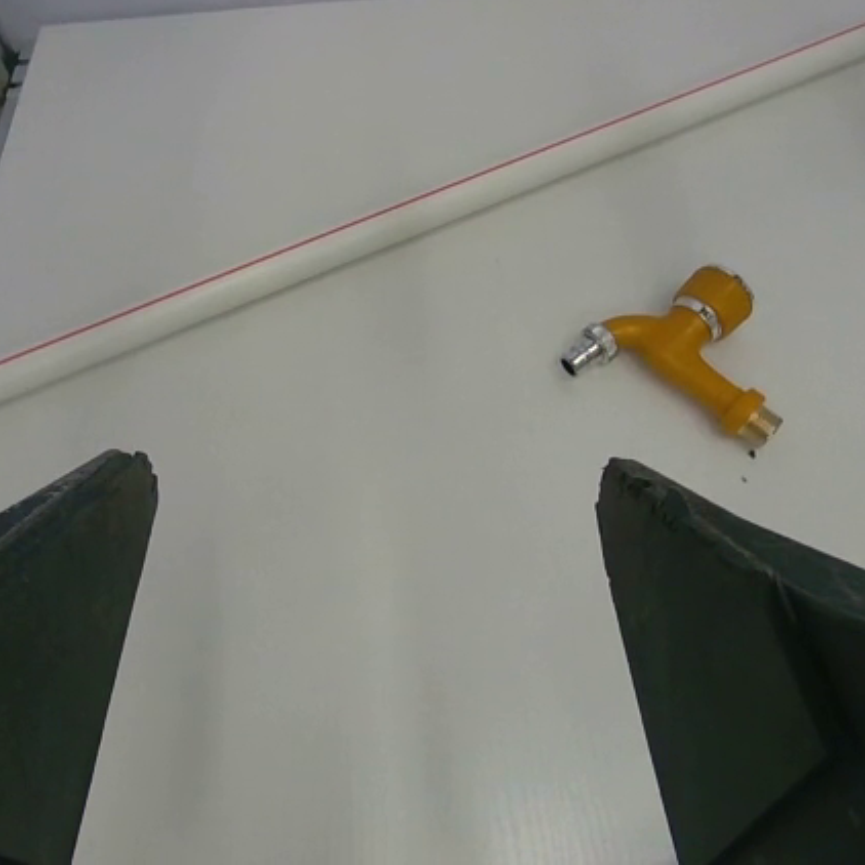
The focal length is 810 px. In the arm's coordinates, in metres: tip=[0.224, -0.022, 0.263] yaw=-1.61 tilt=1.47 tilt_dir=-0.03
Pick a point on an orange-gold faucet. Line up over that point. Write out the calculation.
Orange-gold faucet: at (714, 300)
Spot straight below the gripper: (410, 733)
Gap right in the image ≈ 0.171 m
Gap up in the image ≈ 0.209 m
Image right, in the arm's axes = (cos(yaw), sin(yaw)) = (cos(-1.61), sin(-1.61)) = (-0.039, -0.999)
Image up, in the arm's axes = (-sin(yaw), cos(yaw)) = (0.999, -0.039)
Move = gap right · image right + gap up · image up = 0.171 · (-0.039, -0.999) + 0.209 · (0.999, -0.039) = (0.202, -0.179) m
New position = tip + move = (0.224, -0.022) + (0.202, -0.179) = (0.426, -0.201) m
Length of the move = √(0.202² + (-0.179)²) = 0.270 m
Lined up before moving (within 0.02 m)? 0.270 ≥ 0.02, so no
